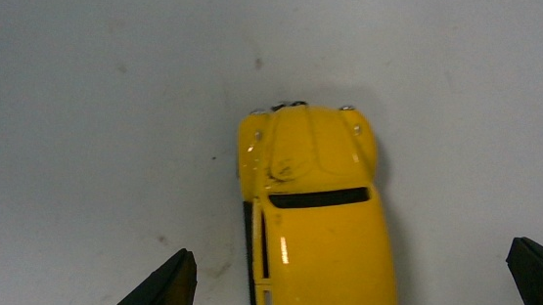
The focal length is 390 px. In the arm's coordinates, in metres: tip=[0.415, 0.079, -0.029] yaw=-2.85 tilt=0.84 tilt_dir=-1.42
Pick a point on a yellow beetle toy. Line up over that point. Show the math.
Yellow beetle toy: at (319, 268)
Going straight down, the gripper lands at: (332, 253)
Error right in the image ~ -0.003 m
Error up in the image ~ -0.004 m
Image right, in the arm's axes = (cos(yaw), sin(yaw)) = (cos(-2.85), sin(-2.85)) = (-0.958, -0.287)
Image up, in the arm's axes = (-sin(yaw), cos(yaw)) = (0.287, -0.958)
Move = error right * image right + error up * image up = -0.003 * (-0.958, -0.287) + (-0.004) * (0.287, -0.958) = (0.002, 0.005) m
Target = tip + move = (0.415, 0.079) + (0.002, 0.005) = (0.417, 0.084) m
Distance to move = sqrt(0.002**2 + 0.005**2) = 0.005 m
Lined up already (within 0.02 m)? 0.005 < 0.02, so yes
